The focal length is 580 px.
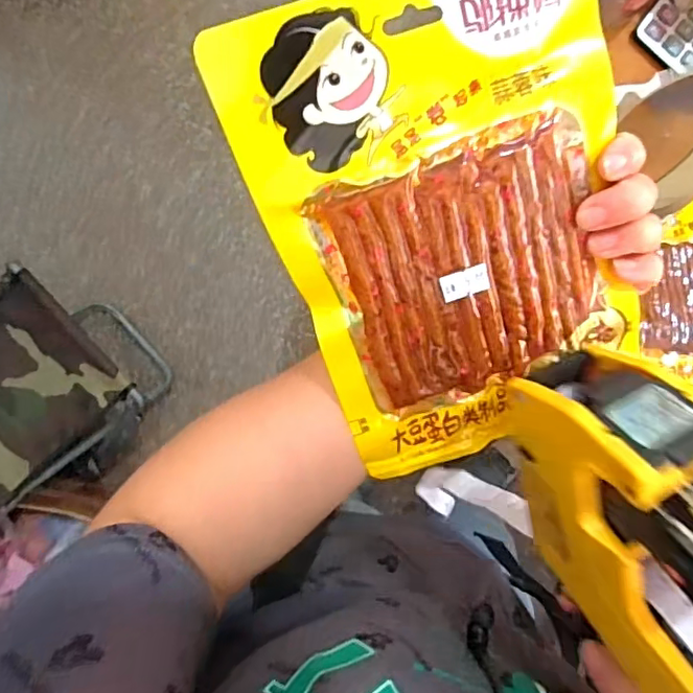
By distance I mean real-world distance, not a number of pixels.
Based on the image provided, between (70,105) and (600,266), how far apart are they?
1.34 m

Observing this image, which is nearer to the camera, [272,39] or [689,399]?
[689,399]

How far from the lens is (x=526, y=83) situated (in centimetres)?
23.3

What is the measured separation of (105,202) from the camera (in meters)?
1.31

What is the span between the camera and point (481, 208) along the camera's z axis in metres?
0.25

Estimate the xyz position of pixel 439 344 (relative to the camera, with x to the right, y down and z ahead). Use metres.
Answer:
(0.045, -0.002, 0.271)

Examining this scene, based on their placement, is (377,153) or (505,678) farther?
(505,678)

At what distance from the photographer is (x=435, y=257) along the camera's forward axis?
25.2 centimetres

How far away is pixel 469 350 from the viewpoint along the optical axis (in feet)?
0.89

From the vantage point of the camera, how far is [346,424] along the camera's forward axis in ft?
0.95

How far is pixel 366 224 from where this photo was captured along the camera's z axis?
24.3 cm

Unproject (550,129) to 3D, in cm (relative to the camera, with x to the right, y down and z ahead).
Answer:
(8.9, -9.4, 23.9)

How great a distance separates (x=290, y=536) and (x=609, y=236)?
0.22 m

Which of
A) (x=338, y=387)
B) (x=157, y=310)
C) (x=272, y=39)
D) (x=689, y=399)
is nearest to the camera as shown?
(x=689, y=399)

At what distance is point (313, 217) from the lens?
245mm

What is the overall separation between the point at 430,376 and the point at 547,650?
0.660ft

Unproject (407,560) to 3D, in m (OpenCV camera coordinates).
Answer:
(0.045, 0.146, 0.410)

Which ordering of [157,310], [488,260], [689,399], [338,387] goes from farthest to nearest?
[157,310] → [338,387] → [488,260] → [689,399]

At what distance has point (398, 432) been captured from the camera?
0.29 meters

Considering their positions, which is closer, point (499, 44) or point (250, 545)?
point (499, 44)

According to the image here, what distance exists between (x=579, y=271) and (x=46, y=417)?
0.96m

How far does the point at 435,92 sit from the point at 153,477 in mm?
225

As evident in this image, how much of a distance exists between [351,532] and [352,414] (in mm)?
176
